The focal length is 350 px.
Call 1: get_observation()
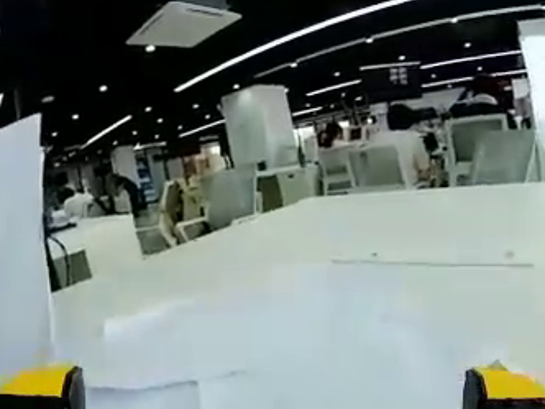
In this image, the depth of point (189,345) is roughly 12.8 in.
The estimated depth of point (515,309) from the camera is 9.9 in.
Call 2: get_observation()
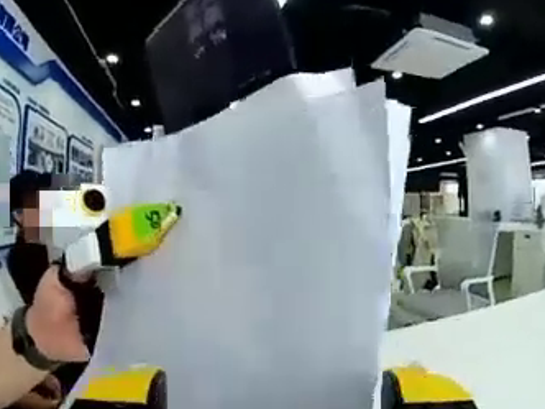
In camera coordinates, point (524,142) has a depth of 219.0 in.
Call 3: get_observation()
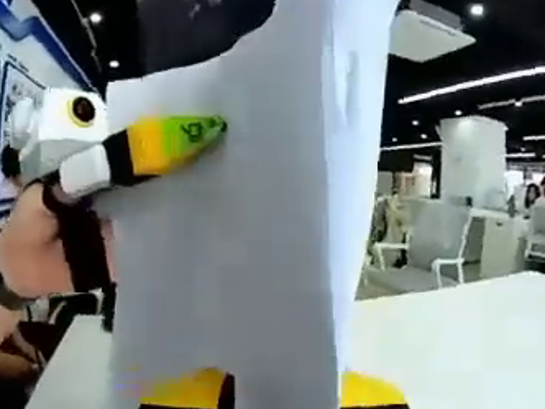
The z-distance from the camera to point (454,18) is 103.9 in.
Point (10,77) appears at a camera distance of 81.2 in.
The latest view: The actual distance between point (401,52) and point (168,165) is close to 149.8 in.
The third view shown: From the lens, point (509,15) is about 98.7 in away.
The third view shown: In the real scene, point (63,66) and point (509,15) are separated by 192.8 in, point to point.
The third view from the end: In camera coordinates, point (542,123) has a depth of 51.5 in.
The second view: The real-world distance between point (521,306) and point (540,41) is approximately 146.9 in.
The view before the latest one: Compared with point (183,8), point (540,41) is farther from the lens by 71.8 in.
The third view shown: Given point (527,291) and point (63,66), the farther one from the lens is point (63,66).
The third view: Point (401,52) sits 129.8 in from the camera.
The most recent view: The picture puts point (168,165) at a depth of 6.8 in.
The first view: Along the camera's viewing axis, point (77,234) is 73.4 in out.
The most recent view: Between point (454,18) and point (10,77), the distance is 154.9 in.
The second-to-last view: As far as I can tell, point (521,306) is 25.5 in from the camera.
